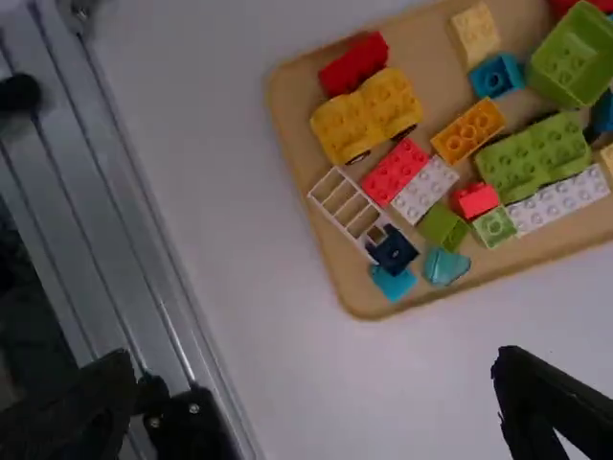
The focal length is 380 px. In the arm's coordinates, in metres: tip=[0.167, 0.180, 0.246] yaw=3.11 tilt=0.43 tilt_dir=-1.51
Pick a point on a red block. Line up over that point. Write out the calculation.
Red block: pixel (400, 165)
Going straight down, the gripper lands at: (327, 260)
Error right in the image ≈ 0.069 m
Error up in the image ≈ 0.090 m
Image right, in the arm's axes = (cos(yaw), sin(yaw)) = (cos(3.11), sin(3.11)) = (-1.000, 0.032)
Image up, in the arm's axes = (-sin(yaw), cos(yaw)) = (-0.032, -1.000)
Move = error right × image right + error up × image up = 0.069 × (-1.000, 0.032) + 0.090 × (-0.032, -1.000) = (-0.072, -0.088) m
New position = tip + move = (0.167, 0.180) + (-0.072, -0.088) = (0.095, 0.092) m
Length of the move = √((-0.072)² + (-0.088)²) = 0.114 m
Already lined up (within 0.02 m)? 0.114 ≥ 0.02, so no
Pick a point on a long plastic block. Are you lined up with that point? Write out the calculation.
Long plastic block: pixel (550, 152)
Going straight down, the gripper lands at: (327, 260)
Error right in the image ≈ 0.200 m
Error up in the image ≈ 0.098 m
Image right, in the arm's axes = (cos(yaw), sin(yaw)) = (cos(3.11), sin(3.11)) = (-1.000, 0.032)
Image up, in the arm's axes = (-sin(yaw), cos(yaw)) = (-0.032, -1.000)
Move = error right × image right + error up × image up = 0.200 × (-1.000, 0.032) + 0.098 × (-0.032, -1.000) = (-0.203, -0.092) m
New position = tip + move = (0.167, 0.180) + (-0.203, -0.092) = (-0.036, 0.088) m
Length of the move = √((-0.203)² + (-0.092)²) = 0.223 m
Lined up (within 0.02 m)? 0.223 ≥ 0.02, so no
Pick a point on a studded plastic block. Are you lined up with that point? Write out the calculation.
Studded plastic block: pixel (473, 128)
Going straight down, the gripper lands at: (327, 260)
Error right in the image ≈ 0.131 m
Error up in the image ≈ 0.120 m
Image right, in the arm's axes = (cos(yaw), sin(yaw)) = (cos(3.11), sin(3.11)) = (-1.000, 0.032)
Image up, in the arm's axes = (-sin(yaw), cos(yaw)) = (-0.032, -1.000)
Move = error right × image right + error up × image up = 0.131 × (-1.000, 0.032) + 0.120 × (-0.032, -1.000) = (-0.135, -0.116) m
New position = tip + move = (0.167, 0.180) + (-0.135, -0.116) = (0.032, 0.064) m
Length of the move = √((-0.135)² + (-0.116)²) = 0.178 m
Lined up (within 0.02 m)? 0.178 ≥ 0.02, so no
